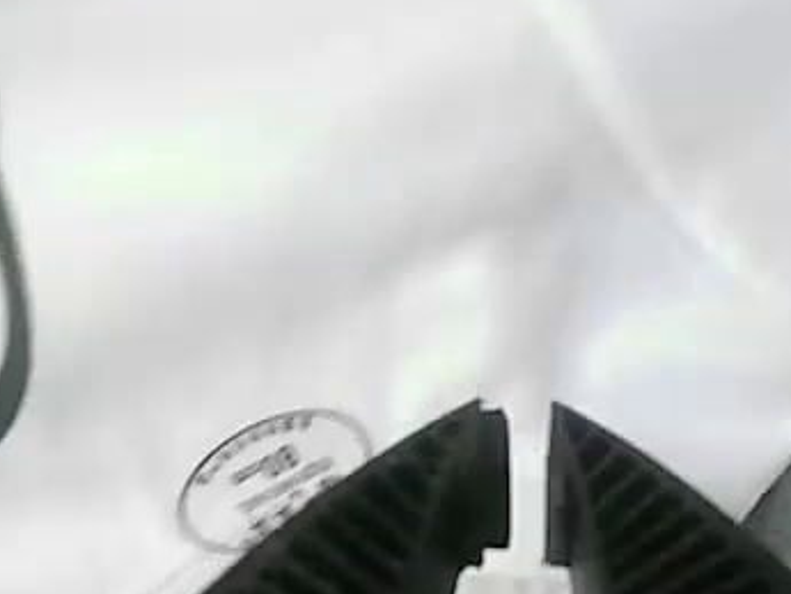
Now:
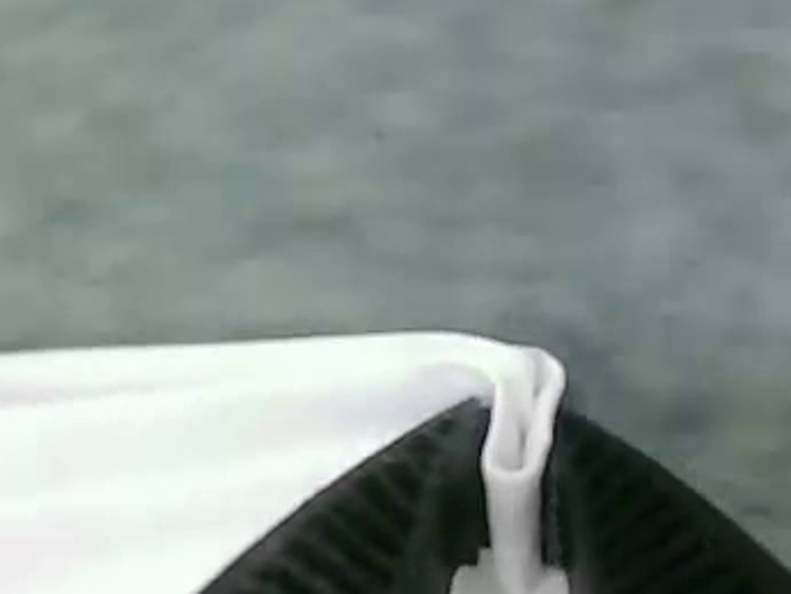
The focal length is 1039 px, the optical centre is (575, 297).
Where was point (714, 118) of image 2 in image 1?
out of view
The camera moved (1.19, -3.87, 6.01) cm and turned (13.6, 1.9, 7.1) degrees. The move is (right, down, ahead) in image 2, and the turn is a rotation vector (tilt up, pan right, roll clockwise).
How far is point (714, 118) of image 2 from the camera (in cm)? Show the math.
Same point in image 1: out of view, so can't triangulate
Estimated depth ≈ 12.5 cm
